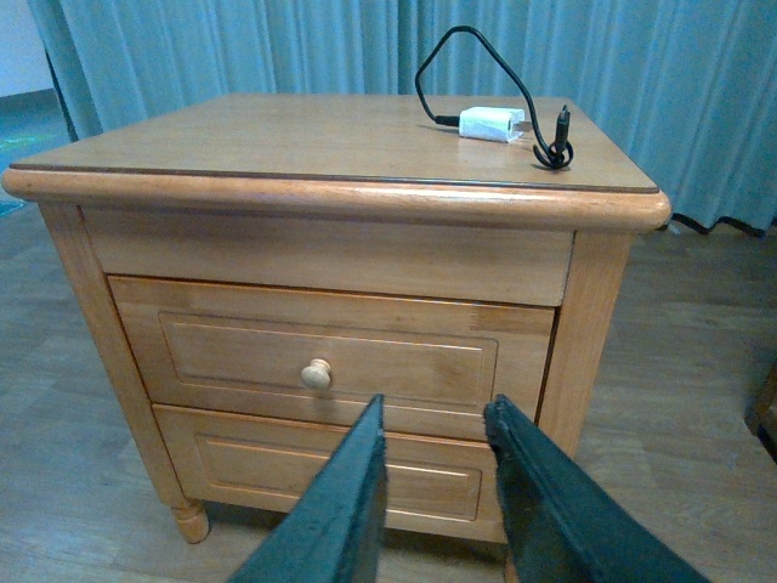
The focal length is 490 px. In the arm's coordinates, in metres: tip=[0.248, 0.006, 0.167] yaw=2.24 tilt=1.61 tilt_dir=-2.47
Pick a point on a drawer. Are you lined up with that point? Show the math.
Drawer: at (329, 360)
Spot straight below the gripper: below the image
Offset right in the image ≈ -0.065 m
Offset up in the image ≈ 0.262 m
Image right, in the arm's axes = (cos(yaw), sin(yaw)) = (cos(2.24), sin(2.24)) = (-0.620, 0.784)
Image up, in the arm's axes = (-sin(yaw), cos(yaw)) = (-0.784, -0.620)
Move = offset right × image right + offset up × image up = -0.065 × (-0.620, 0.784) + 0.262 × (-0.784, -0.620) = (-0.165, -0.213) m
Target = tip + move = (0.248, 0.006) + (-0.165, -0.213) = (0.083, -0.207) m
Distance to move = √((-0.165)² + (-0.213)²) = 0.269 m
Lined up (within 0.02 m)? 0.269 ≥ 0.02, so no
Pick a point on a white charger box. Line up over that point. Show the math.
White charger box: at (492, 122)
Spot straight below the gripper: below the image
Offset right in the image ≈ 0.078 m
Offset up in the image ≈ 0.347 m
Image right, in the arm's axes = (cos(yaw), sin(yaw)) = (cos(2.24), sin(2.24)) = (-0.620, 0.784)
Image up, in the arm's axes = (-sin(yaw), cos(yaw)) = (-0.784, -0.620)
Move = offset right × image right + offset up × image up = 0.078 × (-0.620, 0.784) + 0.347 × (-0.784, -0.620) = (-0.320, -0.154) m
Target = tip + move = (0.248, 0.006) + (-0.320, -0.154) = (-0.072, -0.148) m
Distance to move = √((-0.320)² + (-0.154)²) = 0.355 m
Lined up before the move (within 0.02 m)? 0.355 ≥ 0.02, so no
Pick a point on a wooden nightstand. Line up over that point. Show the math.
Wooden nightstand: at (583, 316)
Spot straight below the gripper: below the image
Offset right in the image ≈ 0.129 m
Offset up in the image ≈ 0.224 m
Image right, in the arm's axes = (cos(yaw), sin(yaw)) = (cos(2.24), sin(2.24)) = (-0.620, 0.784)
Image up, in the arm's axes = (-sin(yaw), cos(yaw)) = (-0.784, -0.620)
Move = offset right × image right + offset up × image up = 0.129 × (-0.620, 0.784) + 0.224 × (-0.784, -0.620) = (-0.256, -0.038) m
Target = tip + move = (0.248, 0.006) + (-0.256, -0.038) = (-0.008, -0.032) m
Distance to move = √((-0.256)² + (-0.038)²) = 0.259 m
Lined up before the move (within 0.02 m)? 0.259 ≥ 0.02, so no
